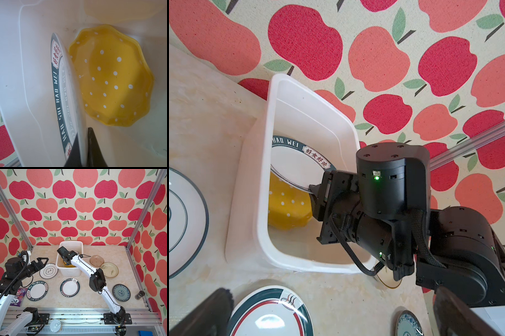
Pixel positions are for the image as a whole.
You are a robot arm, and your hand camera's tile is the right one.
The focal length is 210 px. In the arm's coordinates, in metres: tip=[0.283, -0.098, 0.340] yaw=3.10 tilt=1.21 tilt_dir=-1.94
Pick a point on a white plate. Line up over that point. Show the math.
White plate: at (295, 162)
Where the gripper would land: (174, 328)
Gap right in the picture ≈ 0.111 m
Gap up in the picture ≈ 0.285 m
Picture right, in the arm's axes = (cos(yaw), sin(yaw)) = (cos(3.10), sin(3.10)) = (-0.999, 0.042)
Picture up, in the arm's axes = (-sin(yaw), cos(yaw)) = (-0.042, -0.999)
Move = gap right * picture right + gap up * picture up = 0.111 * (-0.999, 0.042) + 0.285 * (-0.042, -0.999) = (-0.123, -0.280) m
Goal = tip + move = (0.283, -0.098) + (-0.123, -0.280) = (0.160, -0.378) m
Length of the move = sqrt((-0.123)^2 + (-0.280)^2) = 0.306 m
Lined up before moving (within 0.02 m)? 0.306 >= 0.02, so no
